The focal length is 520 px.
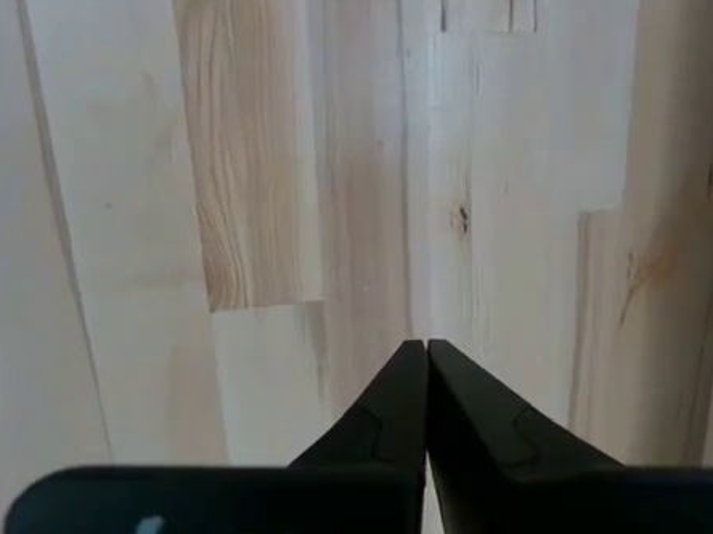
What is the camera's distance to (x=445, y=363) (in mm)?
90

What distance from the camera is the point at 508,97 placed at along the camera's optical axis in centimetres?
20.3

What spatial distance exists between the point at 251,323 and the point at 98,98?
3.71 inches

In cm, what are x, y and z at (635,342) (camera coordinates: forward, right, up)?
(24.2, 13.2, -3.6)

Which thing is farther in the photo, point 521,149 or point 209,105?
point 521,149

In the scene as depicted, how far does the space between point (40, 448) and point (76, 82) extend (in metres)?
0.135

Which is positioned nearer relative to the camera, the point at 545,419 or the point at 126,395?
the point at 545,419

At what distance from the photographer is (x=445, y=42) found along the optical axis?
7.62 inches

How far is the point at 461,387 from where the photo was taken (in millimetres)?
80

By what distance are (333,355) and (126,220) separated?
0.305 ft

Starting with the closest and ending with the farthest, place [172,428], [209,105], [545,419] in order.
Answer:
1. [545,419]
2. [209,105]
3. [172,428]

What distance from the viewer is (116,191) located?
184 millimetres

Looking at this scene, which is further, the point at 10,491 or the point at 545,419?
the point at 10,491

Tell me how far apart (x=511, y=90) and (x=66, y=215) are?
0.170 m

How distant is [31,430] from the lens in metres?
0.198

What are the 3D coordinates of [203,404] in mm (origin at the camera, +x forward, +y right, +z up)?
(208, -61, -55)

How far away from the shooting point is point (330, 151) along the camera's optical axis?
7.68 inches

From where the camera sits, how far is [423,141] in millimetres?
201

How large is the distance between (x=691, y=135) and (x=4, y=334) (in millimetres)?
285

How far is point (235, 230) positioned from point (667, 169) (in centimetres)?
18.5

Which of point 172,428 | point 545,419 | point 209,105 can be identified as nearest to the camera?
point 545,419

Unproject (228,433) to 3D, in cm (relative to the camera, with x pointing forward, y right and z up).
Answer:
(21.3, -5.2, -6.8)

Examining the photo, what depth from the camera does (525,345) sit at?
0.230 m
